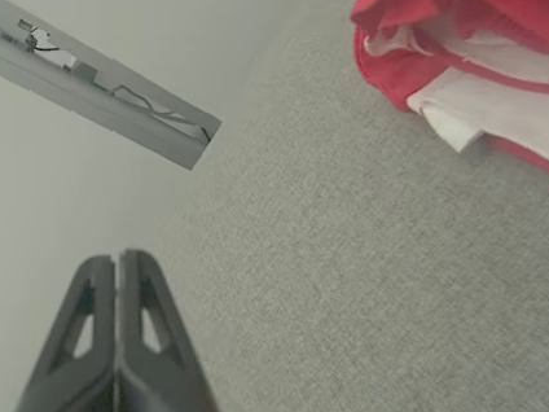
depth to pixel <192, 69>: 71.3 centimetres.
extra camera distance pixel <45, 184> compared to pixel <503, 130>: 48.6 centimetres.
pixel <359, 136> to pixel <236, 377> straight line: 11.5 centimetres.
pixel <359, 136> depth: 28.8 centimetres.
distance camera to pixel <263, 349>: 27.0 centimetres.
